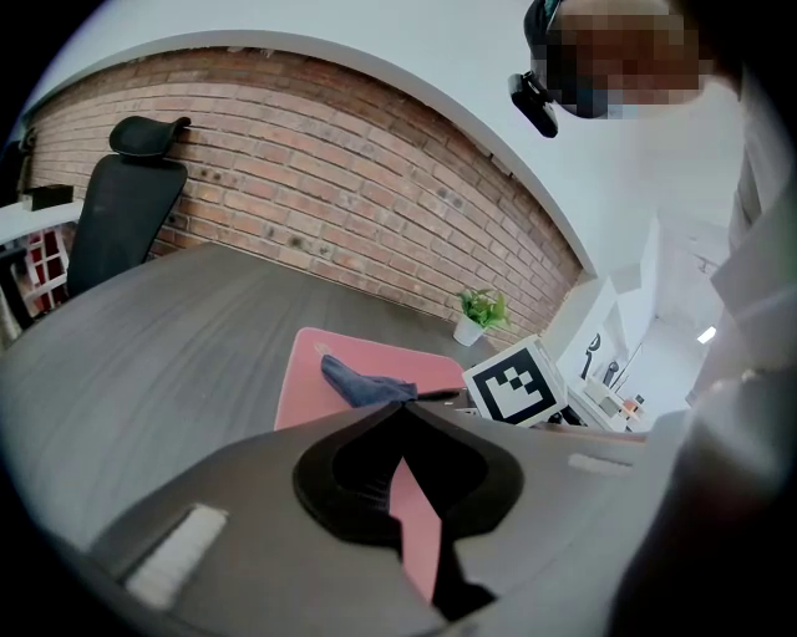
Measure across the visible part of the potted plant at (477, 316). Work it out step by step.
Real span ≈ 16.2 cm
Endpoints: (460, 318), (506, 315)
Apparent span = sqrt((506 - 460)^2 + (318 - 315)^2) = 46 px
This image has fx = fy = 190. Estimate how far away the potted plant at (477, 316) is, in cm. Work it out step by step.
Depth = focal length * real span / apparent span = 190 * 16.2 / 46 = 66.9 cm
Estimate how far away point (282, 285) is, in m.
0.441
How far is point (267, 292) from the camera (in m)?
0.380
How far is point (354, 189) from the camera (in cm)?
52.1
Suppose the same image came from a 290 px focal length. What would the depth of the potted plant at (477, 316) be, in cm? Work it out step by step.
Depth = focal length * real span / apparent span = 290 * 16.2 / 46 = 102.1 cm
